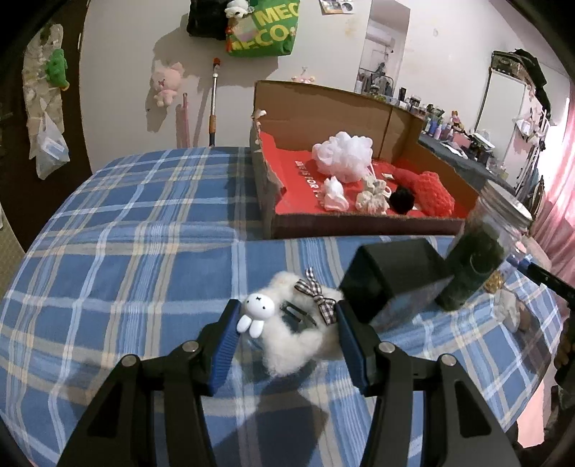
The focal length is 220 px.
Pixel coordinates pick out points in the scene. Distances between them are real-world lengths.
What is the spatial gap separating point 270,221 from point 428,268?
5.26 inches

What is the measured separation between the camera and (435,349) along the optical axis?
14.5 cm

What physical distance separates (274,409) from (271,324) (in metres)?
0.060

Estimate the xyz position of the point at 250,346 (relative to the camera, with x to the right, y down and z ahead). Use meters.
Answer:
(-0.024, 0.064, 0.134)

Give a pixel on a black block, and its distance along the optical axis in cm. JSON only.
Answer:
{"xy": [388, 273], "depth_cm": 11.3}

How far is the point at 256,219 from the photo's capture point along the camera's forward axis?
0.765 feet

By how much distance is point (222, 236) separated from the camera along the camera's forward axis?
0.205 meters

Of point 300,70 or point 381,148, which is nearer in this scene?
point 381,148

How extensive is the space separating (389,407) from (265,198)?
7.30 inches

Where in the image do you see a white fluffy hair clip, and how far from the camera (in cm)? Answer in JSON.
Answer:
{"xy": [294, 334], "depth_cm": 10.6}

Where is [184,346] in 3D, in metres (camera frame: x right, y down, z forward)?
(-0.041, 0.038, 0.074)

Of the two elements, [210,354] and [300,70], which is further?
[300,70]

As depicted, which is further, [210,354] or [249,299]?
[249,299]

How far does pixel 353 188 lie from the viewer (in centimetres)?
31.4

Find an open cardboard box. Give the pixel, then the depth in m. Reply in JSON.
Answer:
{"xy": [323, 115], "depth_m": 0.359}

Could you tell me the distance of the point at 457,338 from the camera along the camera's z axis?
15.3 centimetres

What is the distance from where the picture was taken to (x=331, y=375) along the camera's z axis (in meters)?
0.127

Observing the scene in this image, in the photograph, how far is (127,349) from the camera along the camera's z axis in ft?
0.372

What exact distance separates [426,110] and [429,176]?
140.0 cm

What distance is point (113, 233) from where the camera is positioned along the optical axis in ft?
0.592

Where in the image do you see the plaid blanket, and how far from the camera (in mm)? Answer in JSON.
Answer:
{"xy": [126, 251], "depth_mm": 174}

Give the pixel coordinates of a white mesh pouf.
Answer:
(341, 152)
